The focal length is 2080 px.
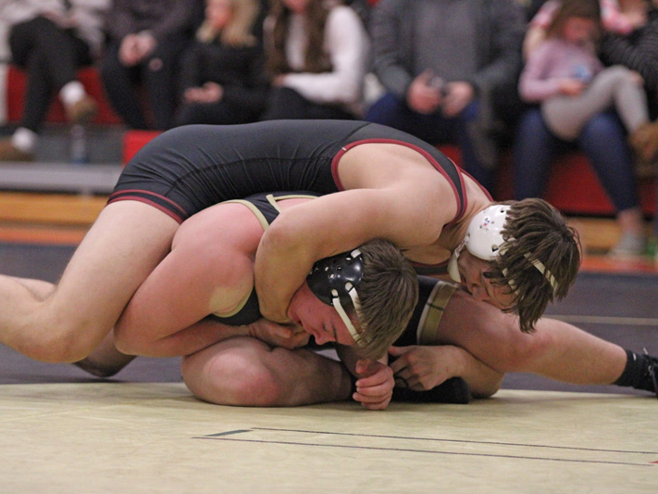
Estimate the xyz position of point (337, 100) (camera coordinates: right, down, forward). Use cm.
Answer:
(5, -82, 1167)

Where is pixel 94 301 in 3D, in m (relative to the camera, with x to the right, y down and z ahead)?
(-0.52, 0.12, 4.58)

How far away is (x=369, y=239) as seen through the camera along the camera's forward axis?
4.28 meters

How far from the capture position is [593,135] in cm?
1080

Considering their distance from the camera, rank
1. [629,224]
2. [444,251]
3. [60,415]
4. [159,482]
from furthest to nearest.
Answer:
[629,224] > [444,251] > [60,415] > [159,482]

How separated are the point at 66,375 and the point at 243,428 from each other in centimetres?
148

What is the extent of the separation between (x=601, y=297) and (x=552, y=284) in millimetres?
4381

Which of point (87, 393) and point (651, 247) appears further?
point (651, 247)

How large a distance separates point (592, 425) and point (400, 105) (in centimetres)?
696

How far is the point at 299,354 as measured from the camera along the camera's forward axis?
472 cm

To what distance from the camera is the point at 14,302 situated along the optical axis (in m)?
4.86

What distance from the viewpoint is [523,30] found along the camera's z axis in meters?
11.5

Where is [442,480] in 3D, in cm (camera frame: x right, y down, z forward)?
(17, 36, 317)

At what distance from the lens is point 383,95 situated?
11397 mm

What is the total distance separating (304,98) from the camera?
11.6 metres

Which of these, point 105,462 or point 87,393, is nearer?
point 105,462

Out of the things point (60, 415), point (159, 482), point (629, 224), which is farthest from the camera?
point (629, 224)

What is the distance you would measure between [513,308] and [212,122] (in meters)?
7.57

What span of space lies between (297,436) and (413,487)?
807mm

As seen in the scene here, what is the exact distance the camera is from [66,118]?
14293 mm

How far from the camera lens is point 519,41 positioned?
37.8ft

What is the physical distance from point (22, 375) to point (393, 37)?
6515 mm
